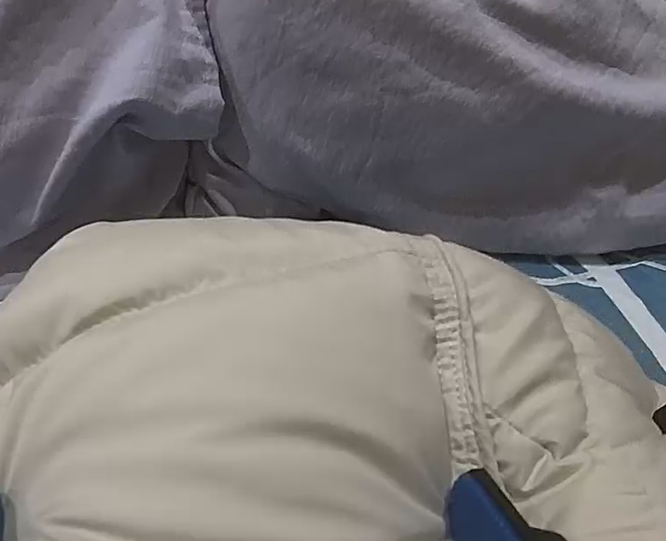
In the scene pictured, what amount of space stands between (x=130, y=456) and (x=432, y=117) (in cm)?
24.4

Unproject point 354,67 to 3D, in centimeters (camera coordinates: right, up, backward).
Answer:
(1.5, 10.7, -27.2)

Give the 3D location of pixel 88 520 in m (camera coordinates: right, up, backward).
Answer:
(-0.045, -0.047, -0.086)

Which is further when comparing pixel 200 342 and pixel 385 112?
pixel 385 112

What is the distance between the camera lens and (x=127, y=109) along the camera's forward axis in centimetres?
25.6

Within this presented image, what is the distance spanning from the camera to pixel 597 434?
120 mm

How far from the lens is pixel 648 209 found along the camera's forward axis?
13.70 inches

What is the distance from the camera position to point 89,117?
9.97 inches

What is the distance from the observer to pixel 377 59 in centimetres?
27.0

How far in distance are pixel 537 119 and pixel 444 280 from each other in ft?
0.662

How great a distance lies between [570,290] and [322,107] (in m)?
0.193

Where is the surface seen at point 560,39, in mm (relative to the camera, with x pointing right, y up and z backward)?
(140, 139, -282)

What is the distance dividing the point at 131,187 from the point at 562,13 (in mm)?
275

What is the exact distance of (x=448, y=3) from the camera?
0.258 m

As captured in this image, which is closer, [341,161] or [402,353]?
[402,353]

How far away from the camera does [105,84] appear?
0.841 feet

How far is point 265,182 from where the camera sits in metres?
0.317

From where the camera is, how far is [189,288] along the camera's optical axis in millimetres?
119

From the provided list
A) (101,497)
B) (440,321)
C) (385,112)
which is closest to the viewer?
(101,497)

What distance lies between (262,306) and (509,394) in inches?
2.45

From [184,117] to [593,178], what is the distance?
0.846ft

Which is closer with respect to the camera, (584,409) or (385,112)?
(584,409)

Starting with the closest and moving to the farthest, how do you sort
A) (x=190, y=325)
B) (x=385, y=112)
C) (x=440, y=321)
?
(x=190, y=325), (x=440, y=321), (x=385, y=112)
